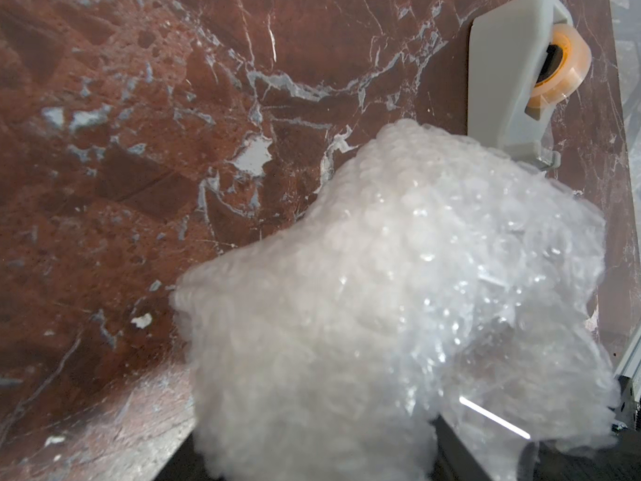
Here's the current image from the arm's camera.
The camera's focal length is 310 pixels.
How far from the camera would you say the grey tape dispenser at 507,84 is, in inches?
That's 8.4 in.
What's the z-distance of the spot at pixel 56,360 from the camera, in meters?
About 0.107 m.
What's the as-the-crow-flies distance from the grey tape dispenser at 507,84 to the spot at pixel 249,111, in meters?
I'd say 0.182 m.
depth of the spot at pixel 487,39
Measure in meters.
Close to 0.224 m.
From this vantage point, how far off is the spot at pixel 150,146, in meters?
The spot at pixel 150,146 sits about 0.121 m away.
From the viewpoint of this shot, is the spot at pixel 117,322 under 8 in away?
yes
